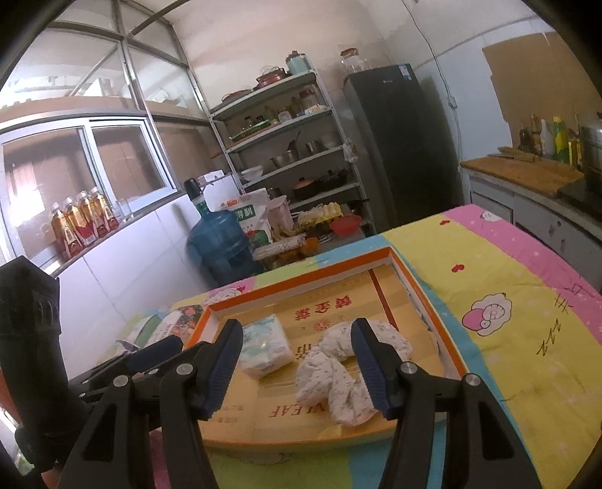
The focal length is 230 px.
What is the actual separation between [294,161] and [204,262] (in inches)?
50.11

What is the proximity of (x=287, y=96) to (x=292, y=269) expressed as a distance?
2.079 m

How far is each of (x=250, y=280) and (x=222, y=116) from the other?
1915 millimetres

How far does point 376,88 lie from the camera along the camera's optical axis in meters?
1.266

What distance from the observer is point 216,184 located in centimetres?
152.3

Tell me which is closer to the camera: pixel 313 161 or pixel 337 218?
pixel 337 218

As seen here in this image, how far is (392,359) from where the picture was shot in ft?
0.265

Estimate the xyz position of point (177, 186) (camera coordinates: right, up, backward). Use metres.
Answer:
(-0.708, 0.453, -1.172)

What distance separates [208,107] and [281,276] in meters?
2.179

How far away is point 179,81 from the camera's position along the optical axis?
1499 mm

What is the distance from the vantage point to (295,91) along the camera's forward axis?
5.712 feet

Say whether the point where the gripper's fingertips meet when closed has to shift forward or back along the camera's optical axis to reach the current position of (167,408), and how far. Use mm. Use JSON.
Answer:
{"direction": "back", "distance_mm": 77}

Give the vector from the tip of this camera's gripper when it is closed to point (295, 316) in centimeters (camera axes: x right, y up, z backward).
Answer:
(-0.5, -3.3, -16.7)

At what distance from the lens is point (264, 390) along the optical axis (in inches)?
8.17

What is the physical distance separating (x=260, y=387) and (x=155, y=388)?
0.564 feet

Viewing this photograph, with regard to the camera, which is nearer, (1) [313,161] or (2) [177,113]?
(2) [177,113]

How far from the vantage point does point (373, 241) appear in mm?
395

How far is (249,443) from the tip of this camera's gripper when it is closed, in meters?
0.104

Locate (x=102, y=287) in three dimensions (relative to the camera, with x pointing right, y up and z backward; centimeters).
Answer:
(-60.4, -7.5, -51.7)

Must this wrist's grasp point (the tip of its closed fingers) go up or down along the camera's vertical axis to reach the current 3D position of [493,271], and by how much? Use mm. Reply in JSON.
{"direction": "up", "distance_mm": 27}

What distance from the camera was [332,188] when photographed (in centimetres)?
191.5

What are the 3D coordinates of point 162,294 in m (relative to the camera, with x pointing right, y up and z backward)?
(-0.525, -0.120, -0.777)

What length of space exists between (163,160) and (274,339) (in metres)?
1.323

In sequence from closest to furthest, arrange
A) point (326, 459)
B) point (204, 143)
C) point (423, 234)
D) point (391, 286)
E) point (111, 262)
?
point (326, 459) → point (391, 286) → point (423, 234) → point (111, 262) → point (204, 143)

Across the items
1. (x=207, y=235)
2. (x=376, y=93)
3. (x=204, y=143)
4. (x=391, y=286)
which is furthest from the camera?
(x=204, y=143)

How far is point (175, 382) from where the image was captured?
6.4cm
